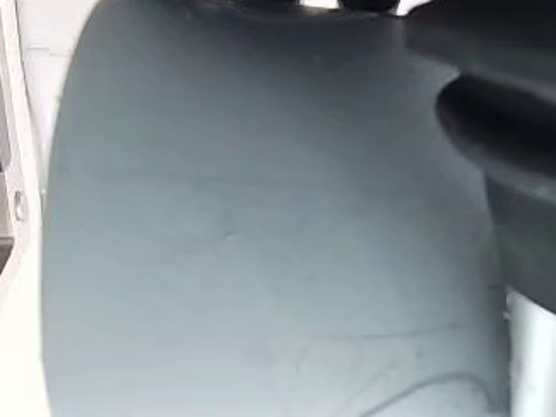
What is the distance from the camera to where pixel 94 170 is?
0.085 m

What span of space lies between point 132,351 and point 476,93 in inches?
2.49

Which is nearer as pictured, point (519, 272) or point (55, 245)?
point (519, 272)

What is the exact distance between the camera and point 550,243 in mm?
58

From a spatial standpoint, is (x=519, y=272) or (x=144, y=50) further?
(x=144, y=50)

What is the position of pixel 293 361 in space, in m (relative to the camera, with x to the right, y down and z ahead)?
(0.003, 0.024, 0.084)

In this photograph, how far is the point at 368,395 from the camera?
0.277 ft

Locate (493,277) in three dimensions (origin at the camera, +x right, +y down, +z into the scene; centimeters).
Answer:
(3.4, 1.1, 7.8)

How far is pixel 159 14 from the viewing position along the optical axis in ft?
0.300

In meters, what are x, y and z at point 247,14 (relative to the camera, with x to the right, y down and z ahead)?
(-0.005, -0.034, 0.091)

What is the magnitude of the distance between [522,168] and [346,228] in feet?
0.108

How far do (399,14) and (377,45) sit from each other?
0.065ft

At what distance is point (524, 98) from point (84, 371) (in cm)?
7.4

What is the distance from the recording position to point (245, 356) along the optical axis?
0.277 ft

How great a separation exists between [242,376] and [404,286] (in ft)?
0.094

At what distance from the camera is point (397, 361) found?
3.30 inches

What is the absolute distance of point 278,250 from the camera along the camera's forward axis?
8.3 centimetres

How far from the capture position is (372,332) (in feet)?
0.271

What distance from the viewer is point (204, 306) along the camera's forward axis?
0.277ft
